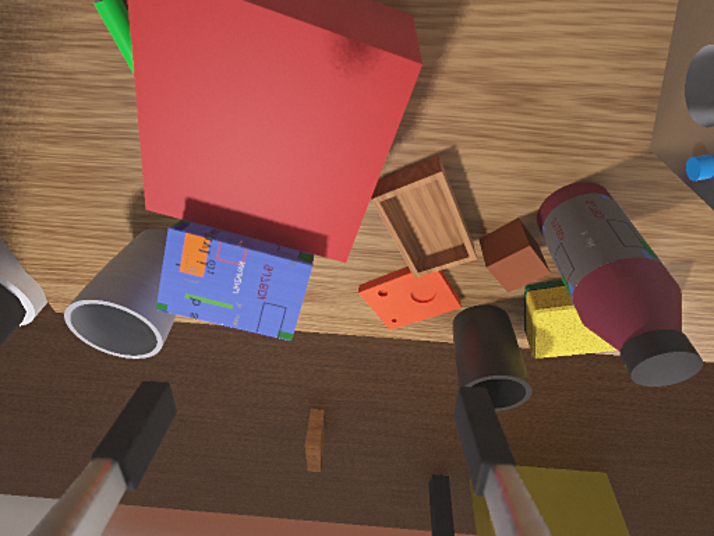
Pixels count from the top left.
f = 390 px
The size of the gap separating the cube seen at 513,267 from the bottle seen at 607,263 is 0.7 centimetres.
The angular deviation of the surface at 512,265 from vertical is 90 degrees.
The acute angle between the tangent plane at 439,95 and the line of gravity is 90 degrees.
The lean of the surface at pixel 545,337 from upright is 90 degrees.
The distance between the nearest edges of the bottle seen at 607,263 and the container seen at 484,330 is 8.3 centimetres.
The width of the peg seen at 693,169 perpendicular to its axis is 1.2 centimetres.
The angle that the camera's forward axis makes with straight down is 43 degrees.
